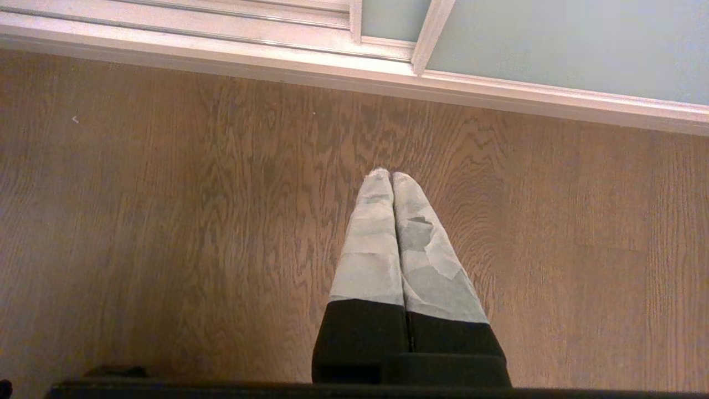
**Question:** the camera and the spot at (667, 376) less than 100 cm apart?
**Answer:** yes

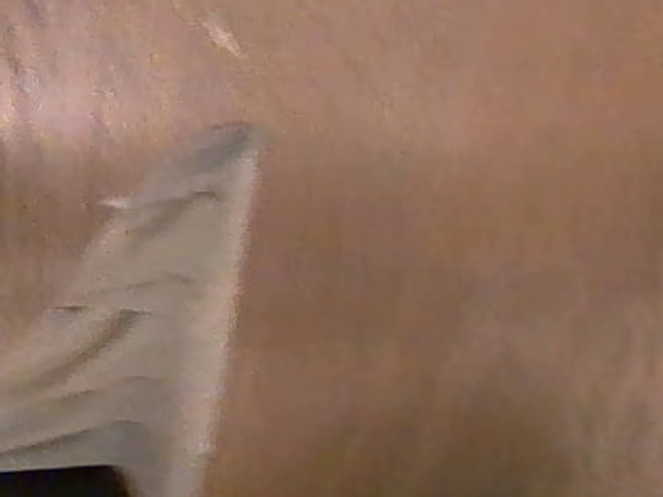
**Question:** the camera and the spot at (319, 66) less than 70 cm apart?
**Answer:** yes

